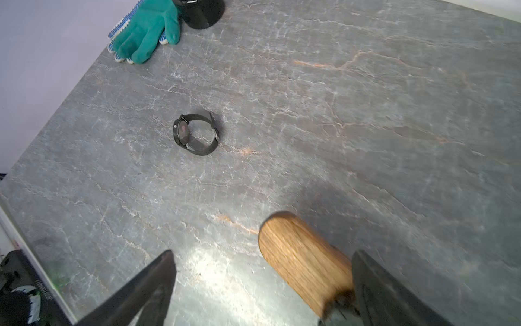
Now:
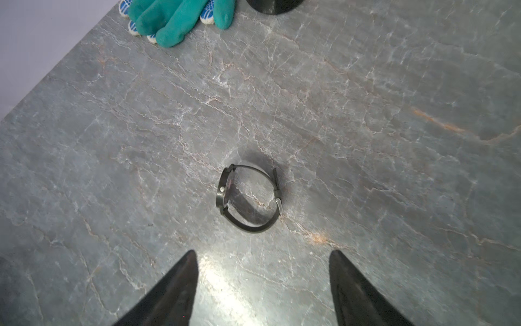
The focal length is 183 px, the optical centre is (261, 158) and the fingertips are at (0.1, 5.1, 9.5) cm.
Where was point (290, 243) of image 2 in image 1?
[229, 159]
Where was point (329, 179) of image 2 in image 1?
[249, 114]
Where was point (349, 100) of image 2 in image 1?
[255, 65]
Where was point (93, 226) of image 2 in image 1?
[102, 185]
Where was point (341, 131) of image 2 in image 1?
[253, 85]
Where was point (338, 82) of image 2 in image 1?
[248, 57]
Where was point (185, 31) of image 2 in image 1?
[150, 51]
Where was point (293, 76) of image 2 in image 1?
[220, 61]
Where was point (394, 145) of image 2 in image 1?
[285, 84]
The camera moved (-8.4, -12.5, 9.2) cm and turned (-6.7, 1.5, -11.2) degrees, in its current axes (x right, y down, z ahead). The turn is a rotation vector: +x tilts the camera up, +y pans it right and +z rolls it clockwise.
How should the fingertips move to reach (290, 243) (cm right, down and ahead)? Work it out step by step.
Match in image 1: (229, 159)
Lens distortion: small
Corrected for the turn = (229, 159) rotated by (6.7, -1.5, 11.2) degrees = (226, 131)
Disparity in y = 131 - 243 = -112 px
Pixels from centre = 131 - 158 = -27 px
Depth = (focal length * move down - pixels from centre * move ahead) / disparity = (183 * (-12.5) - (-27) * 9.2) / (-112) = (-2287.5 - (-248.4)) / (-112) = -2039.1 / (-112) = 18.2 cm
Right of the camera ≈ 2.9 cm
Down from the camera ≈ 7.9 cm
From the fingertips = (right, down, depth) - fingertips = (2.9, 7.9, 18.2) - (0.1, 5.1, 9.5) = (2.8, 2.8, 8.7) cm
If I closed now, would that point be between the fingertips? no
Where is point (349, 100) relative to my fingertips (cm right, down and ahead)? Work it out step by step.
Match in image 1: (255, 65)
Lens distortion: small
Corrected for the turn = (255, 65) rotated by (6.7, -1.5, 11.2) degrees = (271, 37)
Disparity in x = 271 - 349 = -78 px
Pixels from centre = 271 - 261 = 10 px
Depth = (focal length * move right - pixels from centre * move ahead) / disparity = (183 * (-8.4) - 10 * 9.2) / (-78) = (-1537.2 - 92) / (-78) = -1629.2 / (-78) = 20.9 cm
Right of the camera ≈ 10.0 cm
Down from the camera ≈ -6.2 cm
From the fingertips = (right, down, depth) - fingertips = (10.0, -6.2, 20.9) - (0.1, 5.1, 9.5) = (9.9, -11.3, 11.4) cm
If I closed now, would that point be between the fingertips? no
